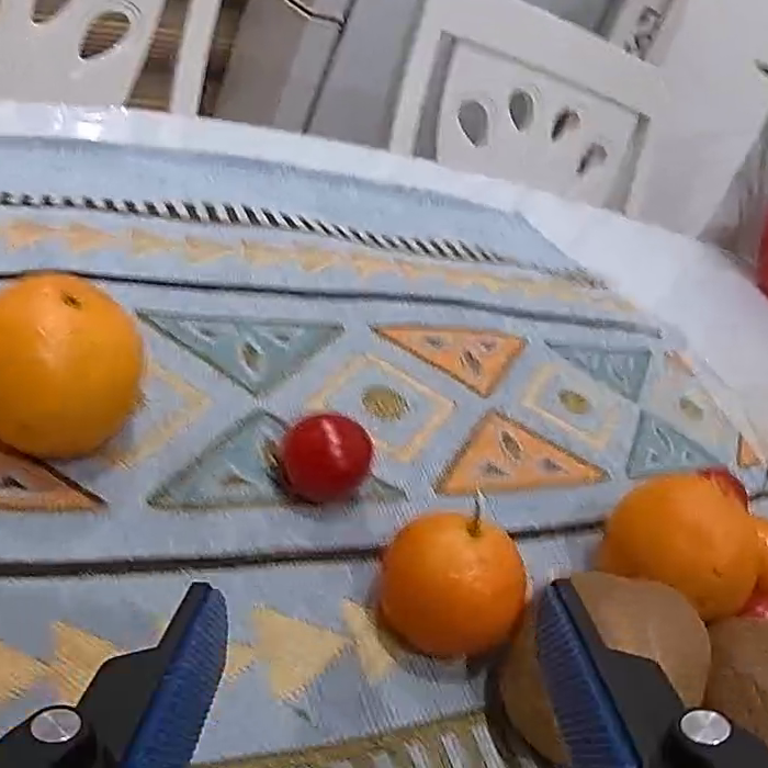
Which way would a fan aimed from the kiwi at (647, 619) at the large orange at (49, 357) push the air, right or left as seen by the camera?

Left.

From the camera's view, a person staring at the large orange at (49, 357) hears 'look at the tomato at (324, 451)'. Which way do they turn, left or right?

Right.

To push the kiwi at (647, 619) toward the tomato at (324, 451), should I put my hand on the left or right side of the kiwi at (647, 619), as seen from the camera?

Right.

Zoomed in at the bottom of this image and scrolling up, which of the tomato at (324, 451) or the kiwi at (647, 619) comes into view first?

The kiwi.

